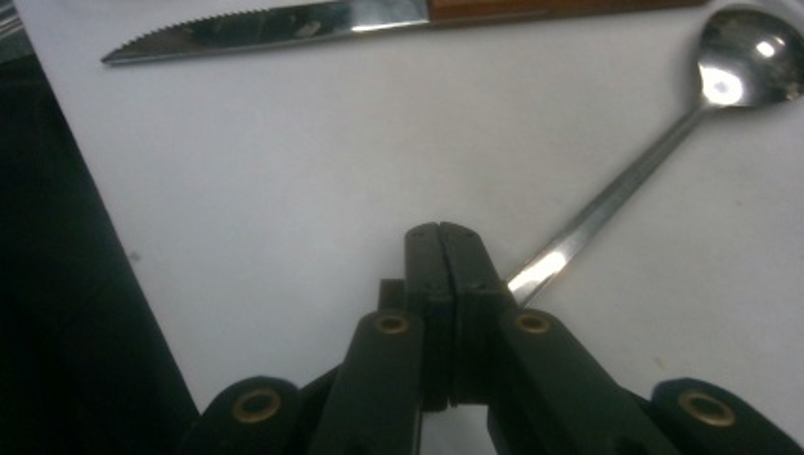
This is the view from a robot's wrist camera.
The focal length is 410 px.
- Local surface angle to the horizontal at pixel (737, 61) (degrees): 5
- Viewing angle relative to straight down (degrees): 18
